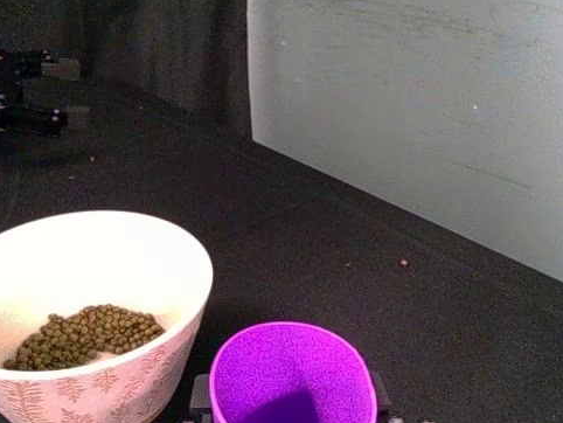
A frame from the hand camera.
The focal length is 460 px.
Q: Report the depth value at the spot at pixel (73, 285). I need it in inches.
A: 10.9
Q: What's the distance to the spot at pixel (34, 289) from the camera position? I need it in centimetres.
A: 26.2
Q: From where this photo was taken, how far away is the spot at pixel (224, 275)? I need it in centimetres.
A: 36.9
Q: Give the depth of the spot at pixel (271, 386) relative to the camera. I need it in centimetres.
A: 15.8
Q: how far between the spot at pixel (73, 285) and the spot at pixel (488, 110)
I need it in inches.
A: 24.4
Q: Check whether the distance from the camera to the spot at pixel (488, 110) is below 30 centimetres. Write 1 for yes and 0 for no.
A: 0
